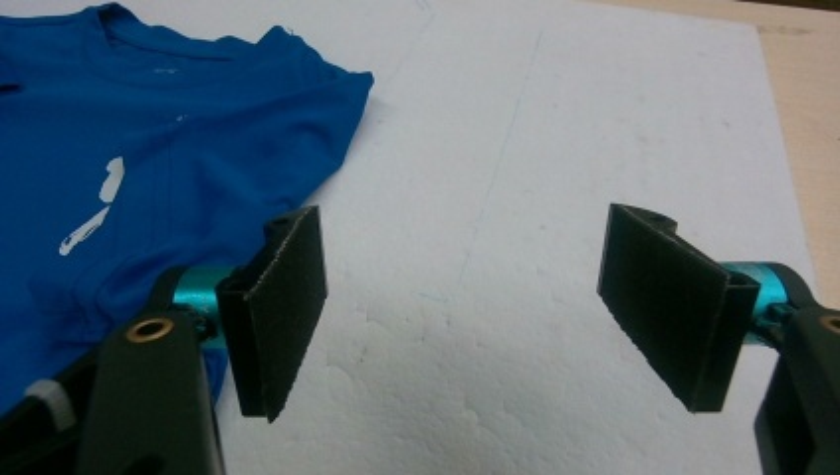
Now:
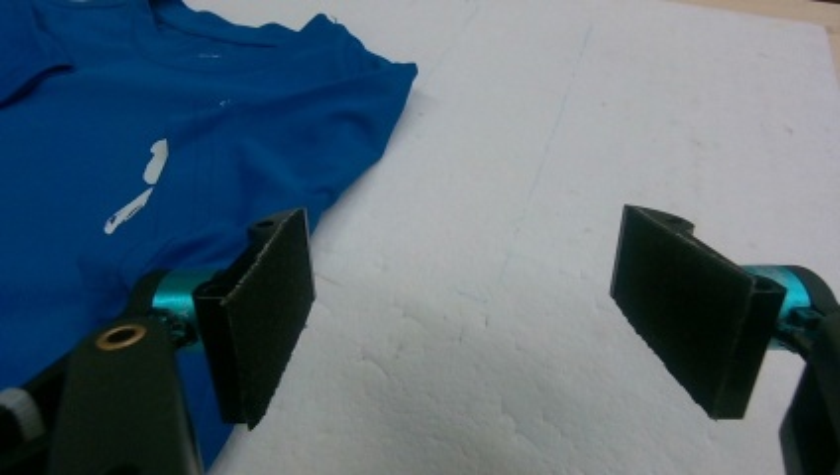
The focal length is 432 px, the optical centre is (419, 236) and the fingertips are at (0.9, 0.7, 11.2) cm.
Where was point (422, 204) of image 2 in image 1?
[383, 210]
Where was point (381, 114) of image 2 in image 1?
[340, 123]
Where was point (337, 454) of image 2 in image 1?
[305, 460]
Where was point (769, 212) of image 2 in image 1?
[711, 202]
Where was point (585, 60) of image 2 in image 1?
[537, 63]
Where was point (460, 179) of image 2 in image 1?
[419, 183]
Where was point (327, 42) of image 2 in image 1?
[284, 54]
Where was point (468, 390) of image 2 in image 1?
[432, 388]
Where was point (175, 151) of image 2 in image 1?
[132, 168]
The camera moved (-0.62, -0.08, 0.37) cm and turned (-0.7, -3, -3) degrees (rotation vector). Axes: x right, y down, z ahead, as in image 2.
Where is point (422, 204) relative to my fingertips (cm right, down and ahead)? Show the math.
Same point in image 1: (383, 210)
Lens distortion: small
Corrected for the turn = (383, 210) rotated by (0.7, 3, 3) degrees = (407, 204)
Disparity in x = 407 − 422 = -15 px
Pixels from centre = 407 − 419 = -12 px
Depth = (focal length × move right − pixels from centre × move ahead) ÷ disparity = (432 × (-0.62) − (-12) × 0.37) ÷ (-15) = (-267.84 − (-4.44)) ÷ (-15) = -263.4 ÷ (-15) = 17.6 cm
Right of the camera = (x − centre x) × depth ÷ focal length = (422 − 419) × 17.6 ÷ 432 = 0.1 cm
Down from the camera = (y − centre y) × depth ÷ focal length = (204 − 236) × 17.6 ÷ 432 = -1.3 cm
From the fingertips = (right, down, depth) − fingertips = (0.1, -1.3, 17.6) − (0.9, 0.7, 11.2) = (-0.8, -2.0, 6.4) cm
Between the fingers? no
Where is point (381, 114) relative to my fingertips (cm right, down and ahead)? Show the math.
Same point in image 1: (340, 123)
Lens distortion: small
Corrected for the turn = (340, 123) rotated by (0.7, 3, 3) degrees = (369, 115)
Disparity in x = 369 − 381 = -12 px
Pixels from centre = 369 − 419 = -50 px
Depth = (focal length × move right − pixels from centre × move ahead) ÷ disparity = (432 × (-0.62) − (-50) × 0.37) ÷ (-12) = (-267.84 − (-18.5)) ÷ (-12) = -249.34 ÷ (-12) = 20.8 cm
Right of the camera = (x − centre x) × depth ÷ focal length = (381 − 419) × 20.8 ÷ 432 = -1.8 cm
Down from the camera = (y − centre y) × depth ÷ focal length = (114 − 236) × 20.8 ÷ 432 = -5.9 cm
From the fingertips = (right, down, depth) − fingertips = (-1.8, -5.9, 20.8) − (0.9, 0.7, 11.2) = (-2.7, -6.6, 9.6) cm
Between the fingers? no
